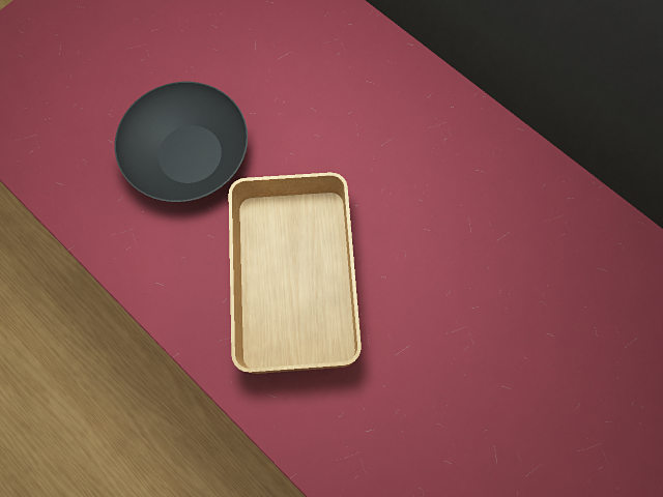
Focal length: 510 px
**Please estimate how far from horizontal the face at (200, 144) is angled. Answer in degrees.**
0

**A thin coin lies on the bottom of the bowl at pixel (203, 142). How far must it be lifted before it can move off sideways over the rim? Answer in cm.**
4.4

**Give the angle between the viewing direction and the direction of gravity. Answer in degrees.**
15

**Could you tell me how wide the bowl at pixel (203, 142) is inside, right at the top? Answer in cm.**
17.5

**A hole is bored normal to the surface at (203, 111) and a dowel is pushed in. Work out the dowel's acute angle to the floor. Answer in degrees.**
52

